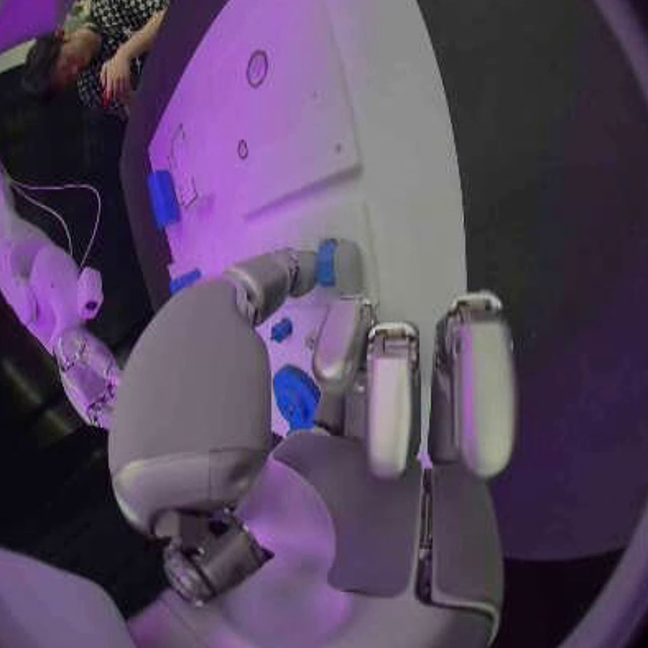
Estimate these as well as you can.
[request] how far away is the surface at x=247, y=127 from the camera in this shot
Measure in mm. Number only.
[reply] 130
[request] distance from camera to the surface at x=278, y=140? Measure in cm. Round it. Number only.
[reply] 12
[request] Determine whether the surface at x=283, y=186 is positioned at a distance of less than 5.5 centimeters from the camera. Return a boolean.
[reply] False
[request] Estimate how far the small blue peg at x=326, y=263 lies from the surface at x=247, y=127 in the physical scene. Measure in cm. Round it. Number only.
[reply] 11
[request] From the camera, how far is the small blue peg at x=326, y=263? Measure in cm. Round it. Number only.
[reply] 12
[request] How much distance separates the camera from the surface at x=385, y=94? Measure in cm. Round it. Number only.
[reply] 9
